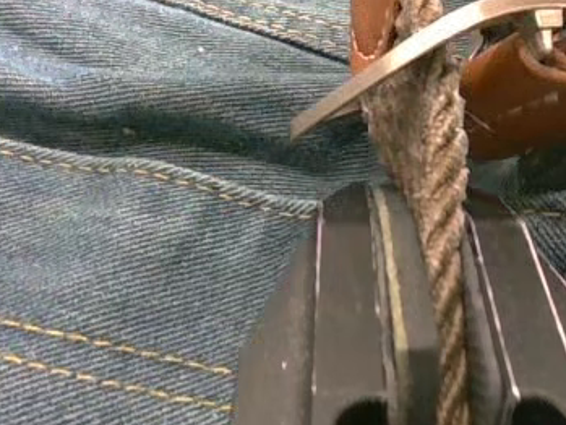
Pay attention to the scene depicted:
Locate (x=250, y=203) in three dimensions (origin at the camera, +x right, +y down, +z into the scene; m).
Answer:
(-0.005, -0.002, 0.112)

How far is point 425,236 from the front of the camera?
0.225ft

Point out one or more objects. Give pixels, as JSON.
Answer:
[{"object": "rectangular silver metal buckle", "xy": [458, 42]}]

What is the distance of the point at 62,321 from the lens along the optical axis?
0.329ft

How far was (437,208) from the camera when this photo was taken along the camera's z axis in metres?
0.07

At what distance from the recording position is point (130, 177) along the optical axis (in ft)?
0.38

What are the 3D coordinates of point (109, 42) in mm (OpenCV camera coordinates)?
(-36, -36, 137)

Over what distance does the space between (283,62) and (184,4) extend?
0.097 feet

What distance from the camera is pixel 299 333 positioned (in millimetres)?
63

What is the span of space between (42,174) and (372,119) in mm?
62

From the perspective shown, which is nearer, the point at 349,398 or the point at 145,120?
the point at 349,398

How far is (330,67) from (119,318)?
0.07m

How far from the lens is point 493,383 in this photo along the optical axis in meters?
0.06

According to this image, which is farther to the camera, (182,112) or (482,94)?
(182,112)

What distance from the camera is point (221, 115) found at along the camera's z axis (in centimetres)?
12.0

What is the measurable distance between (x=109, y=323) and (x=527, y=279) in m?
0.06

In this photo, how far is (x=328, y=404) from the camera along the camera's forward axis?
56 mm

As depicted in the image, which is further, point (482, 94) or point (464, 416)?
point (482, 94)
